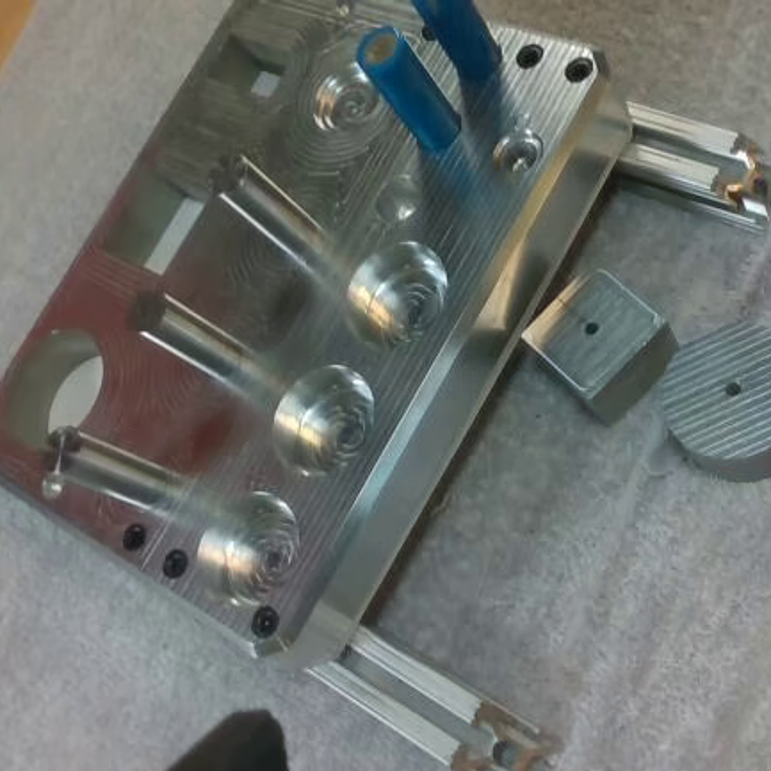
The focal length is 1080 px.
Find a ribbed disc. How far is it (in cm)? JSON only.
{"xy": [738, 397], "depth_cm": 36.3}
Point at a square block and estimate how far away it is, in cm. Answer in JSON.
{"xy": [597, 340], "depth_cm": 38.8}
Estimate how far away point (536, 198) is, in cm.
38.5
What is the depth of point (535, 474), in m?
0.413
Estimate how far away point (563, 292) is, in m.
0.401
